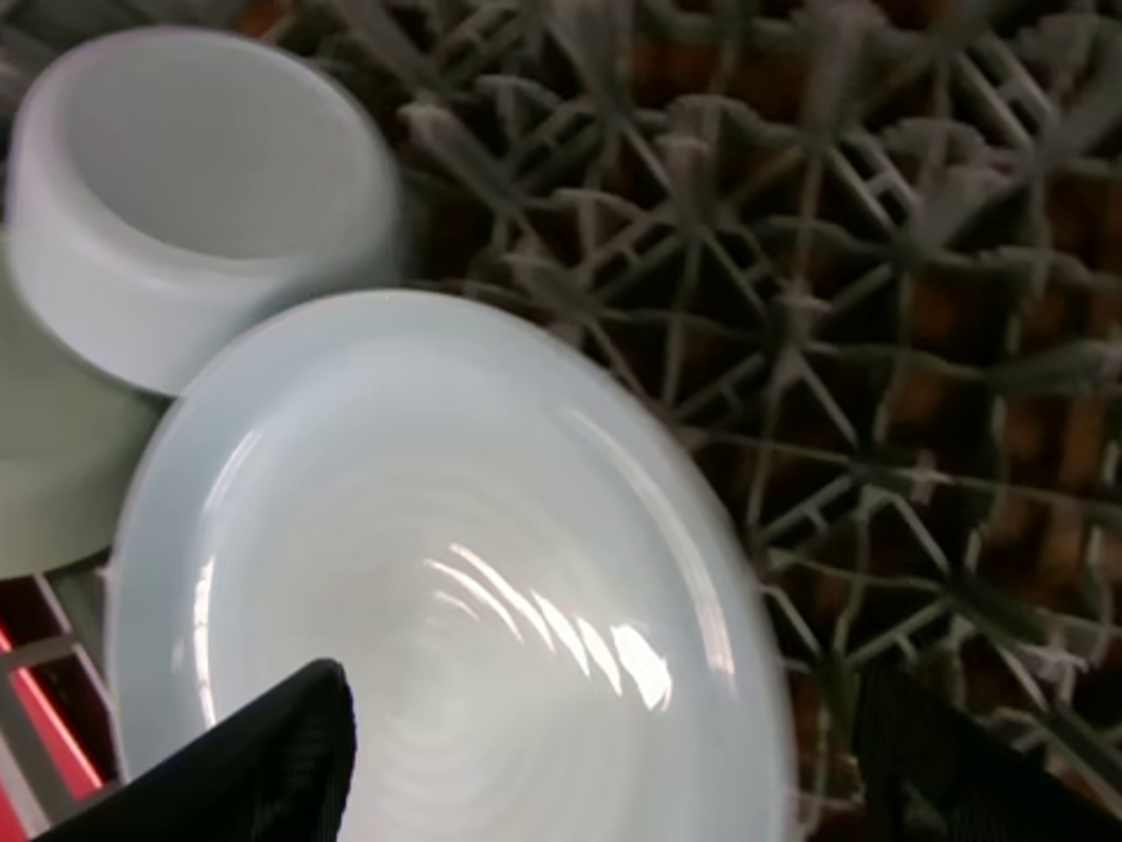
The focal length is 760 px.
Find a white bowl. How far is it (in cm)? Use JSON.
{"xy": [206, 199], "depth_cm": 21.1}
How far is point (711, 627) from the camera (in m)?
0.142
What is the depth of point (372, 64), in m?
0.300
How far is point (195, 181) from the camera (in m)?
0.212
